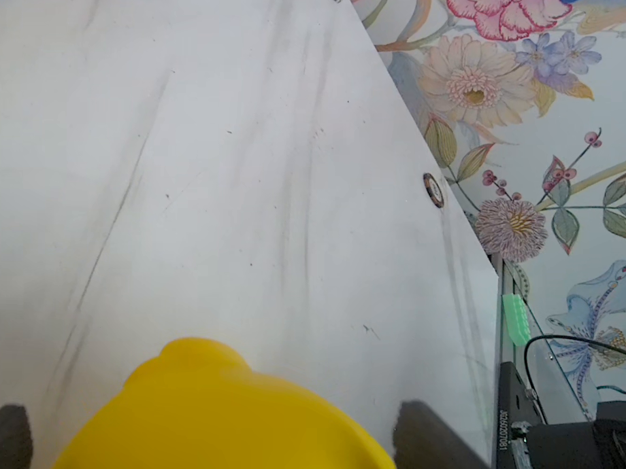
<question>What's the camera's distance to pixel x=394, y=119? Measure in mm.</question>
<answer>About 547 millimeters from the camera.</answer>
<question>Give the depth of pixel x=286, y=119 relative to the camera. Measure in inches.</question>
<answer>I'd estimate 12.9 inches.</answer>
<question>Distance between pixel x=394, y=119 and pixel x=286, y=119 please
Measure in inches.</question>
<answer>roughly 9.8 inches</answer>
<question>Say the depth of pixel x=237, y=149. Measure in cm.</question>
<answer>26.5 centimeters from the camera.</answer>
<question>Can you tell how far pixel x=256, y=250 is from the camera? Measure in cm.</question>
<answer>It's 25.1 centimeters away.</answer>
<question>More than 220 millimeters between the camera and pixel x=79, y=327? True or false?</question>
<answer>false</answer>
